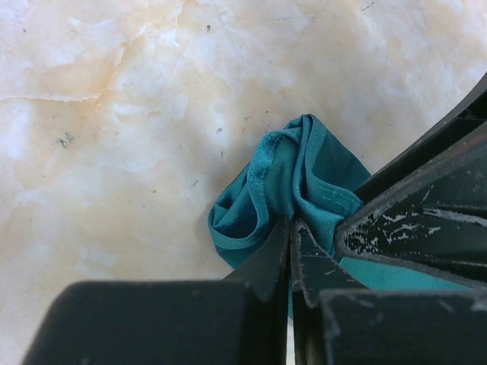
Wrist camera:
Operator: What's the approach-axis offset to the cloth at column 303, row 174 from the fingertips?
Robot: 0.5 in.
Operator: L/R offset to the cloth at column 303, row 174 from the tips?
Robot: Right 0.2 in.
